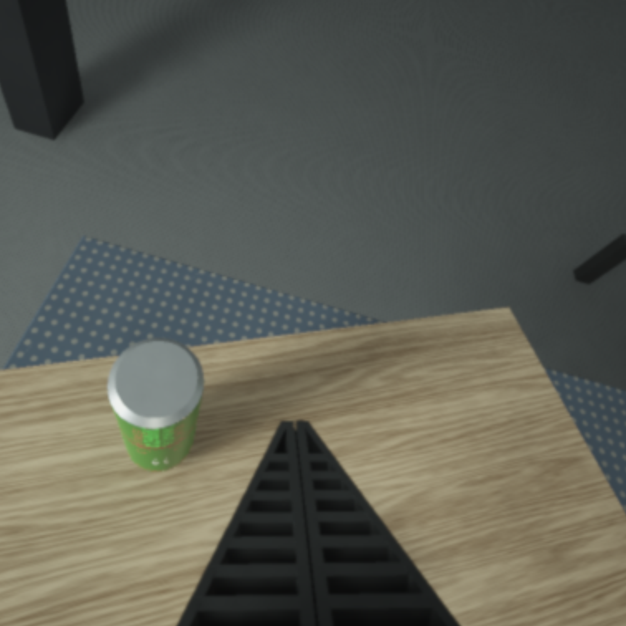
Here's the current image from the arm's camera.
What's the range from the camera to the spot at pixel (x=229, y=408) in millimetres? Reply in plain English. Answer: Maybe 383 mm.
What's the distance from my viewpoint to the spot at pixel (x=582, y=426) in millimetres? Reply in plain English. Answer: The camera is 477 mm from the spot at pixel (x=582, y=426).
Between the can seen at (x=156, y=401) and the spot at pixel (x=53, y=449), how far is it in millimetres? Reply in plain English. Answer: approx 156 mm
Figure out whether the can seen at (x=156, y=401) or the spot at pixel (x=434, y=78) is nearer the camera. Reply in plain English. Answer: Going with the can seen at (x=156, y=401).
